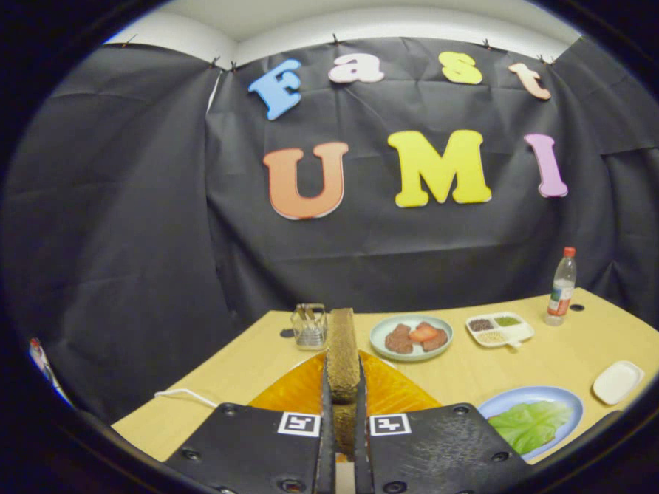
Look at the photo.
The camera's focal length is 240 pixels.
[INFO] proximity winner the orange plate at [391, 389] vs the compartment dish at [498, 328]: the orange plate
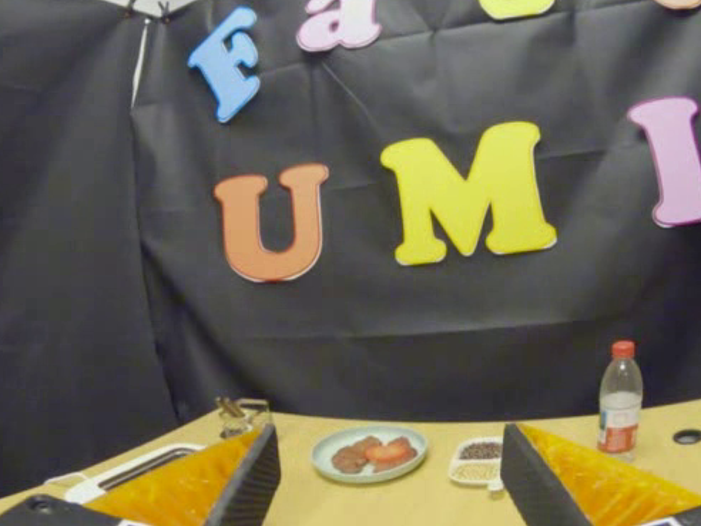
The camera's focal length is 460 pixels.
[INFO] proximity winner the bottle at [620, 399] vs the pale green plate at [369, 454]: the bottle
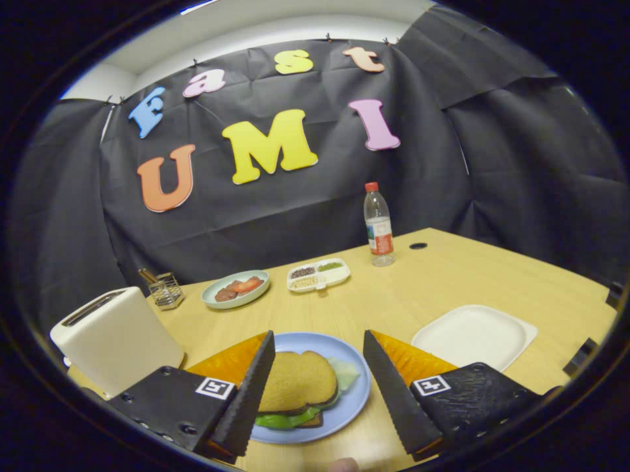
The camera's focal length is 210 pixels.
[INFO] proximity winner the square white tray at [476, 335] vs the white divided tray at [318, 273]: the square white tray
